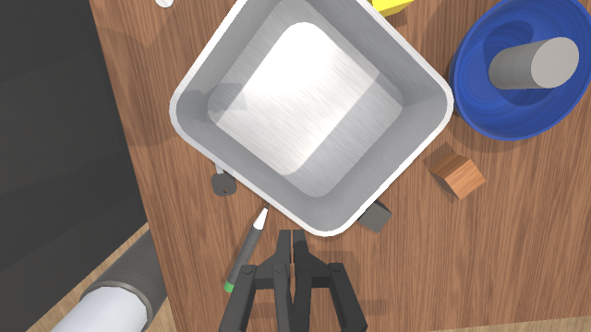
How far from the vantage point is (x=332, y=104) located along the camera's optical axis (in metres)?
0.279

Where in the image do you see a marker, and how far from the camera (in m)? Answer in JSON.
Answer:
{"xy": [247, 249], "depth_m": 0.309}

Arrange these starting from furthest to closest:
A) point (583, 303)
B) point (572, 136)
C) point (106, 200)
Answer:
point (106, 200) > point (583, 303) > point (572, 136)

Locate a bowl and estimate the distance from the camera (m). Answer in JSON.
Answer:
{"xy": [520, 104], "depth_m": 0.276}

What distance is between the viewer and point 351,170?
0.295 m

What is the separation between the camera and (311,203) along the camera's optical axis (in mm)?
286

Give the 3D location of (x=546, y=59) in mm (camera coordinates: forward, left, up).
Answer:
(224, -217, 92)

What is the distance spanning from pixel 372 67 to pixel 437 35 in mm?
73

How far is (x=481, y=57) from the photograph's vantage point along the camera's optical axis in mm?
270

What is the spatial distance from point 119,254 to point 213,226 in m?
1.029

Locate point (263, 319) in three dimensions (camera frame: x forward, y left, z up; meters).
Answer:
(0.356, 0.044, -0.211)

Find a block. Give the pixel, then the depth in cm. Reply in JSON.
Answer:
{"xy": [375, 216], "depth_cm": 28.8}

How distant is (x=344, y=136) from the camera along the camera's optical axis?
0.948 ft

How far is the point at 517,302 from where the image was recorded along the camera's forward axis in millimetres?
361

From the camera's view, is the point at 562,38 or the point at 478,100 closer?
the point at 562,38

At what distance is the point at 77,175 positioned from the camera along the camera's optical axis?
1.923ft

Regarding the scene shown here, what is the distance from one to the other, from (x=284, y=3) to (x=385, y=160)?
18.1cm

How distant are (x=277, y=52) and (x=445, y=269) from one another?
343 mm

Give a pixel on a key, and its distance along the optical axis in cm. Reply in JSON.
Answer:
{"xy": [223, 183], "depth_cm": 29.9}

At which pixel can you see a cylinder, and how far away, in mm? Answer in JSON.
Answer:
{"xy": [535, 65], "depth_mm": 225}

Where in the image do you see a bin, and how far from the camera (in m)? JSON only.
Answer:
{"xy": [311, 106], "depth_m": 0.279}

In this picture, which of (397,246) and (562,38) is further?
(397,246)

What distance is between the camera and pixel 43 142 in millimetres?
515
